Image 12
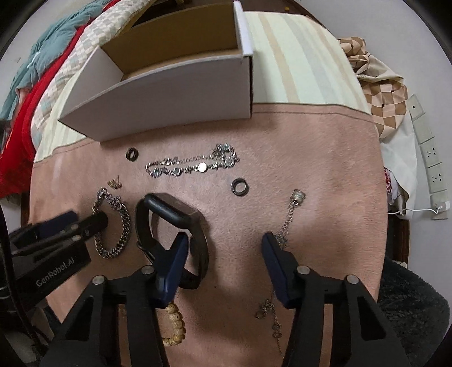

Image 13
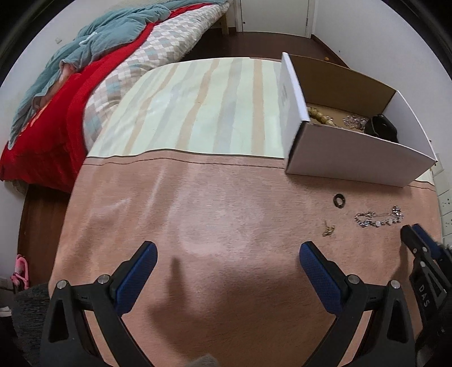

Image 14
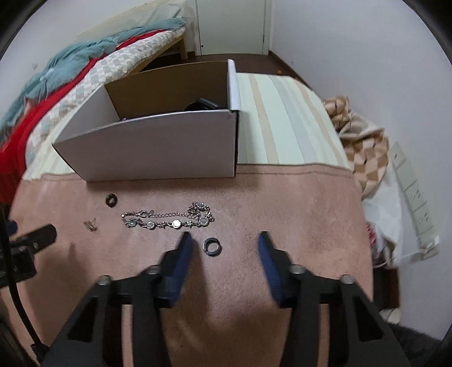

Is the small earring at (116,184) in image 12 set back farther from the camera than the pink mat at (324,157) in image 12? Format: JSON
{"value": true}
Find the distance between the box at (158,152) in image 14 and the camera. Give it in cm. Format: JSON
{"value_cm": 12.4}
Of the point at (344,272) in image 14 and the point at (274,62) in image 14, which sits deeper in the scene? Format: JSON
{"value": "point at (274,62) in image 14"}
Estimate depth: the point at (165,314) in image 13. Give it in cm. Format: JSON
{"value_cm": 11.3}
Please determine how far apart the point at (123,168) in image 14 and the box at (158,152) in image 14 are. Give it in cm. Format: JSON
{"value_cm": 4.4}
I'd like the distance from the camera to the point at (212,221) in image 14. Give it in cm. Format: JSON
{"value_cm": 13.1}
